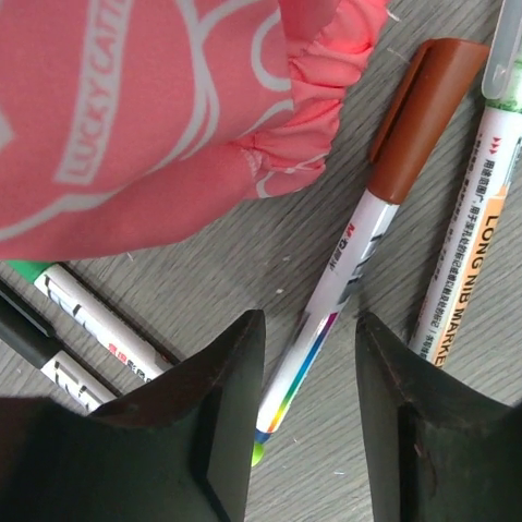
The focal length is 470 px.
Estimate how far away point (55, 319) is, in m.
0.173
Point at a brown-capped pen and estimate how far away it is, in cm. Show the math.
Position in the image: (339, 271)
Endpoints: (264, 390), (459, 39)
Size in pixels = sqrt((459 - 264)**2 + (390 - 39)**2) = 402 px
Real size ~ 11.8 cm
Distance from the camera = focal length * real size / size in pixels = 470 * 11.8 / 402 = 13.8 cm
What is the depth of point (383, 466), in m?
0.088
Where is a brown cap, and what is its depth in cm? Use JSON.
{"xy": [427, 113], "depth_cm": 11.3}
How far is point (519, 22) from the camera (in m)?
0.105
